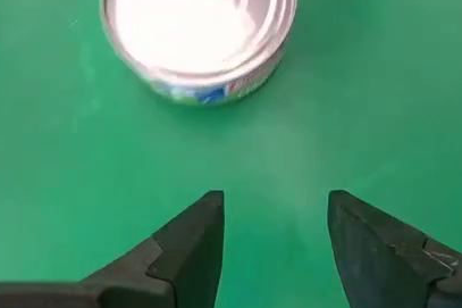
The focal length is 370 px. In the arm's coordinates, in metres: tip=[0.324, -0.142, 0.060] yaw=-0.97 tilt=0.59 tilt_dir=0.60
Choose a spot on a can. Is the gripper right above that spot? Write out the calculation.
Can: pixel (198, 15)
Where the gripper would land: (266, 215)
Gap right in the image ≈ -0.029 m
Gap up in the image ≈ 0.079 m
Image right, in the arm's axes = (cos(yaw), sin(yaw)) = (cos(-0.97), sin(-0.97)) = (0.565, -0.825)
Image up, in the arm's axes = (-sin(yaw), cos(yaw)) = (0.825, 0.565)
Move = gap right × image right + gap up × image up = -0.029 × (0.565, -0.825) + 0.079 × (0.825, 0.565) = (0.049, 0.069) m
Goal = tip + move = (0.324, -0.142) + (0.049, 0.069) = (0.373, -0.073) m
Length of the move = √(0.049² + 0.069²) = 0.085 m
Lined up (within 0.02 m)? 0.085 ≥ 0.02, so no
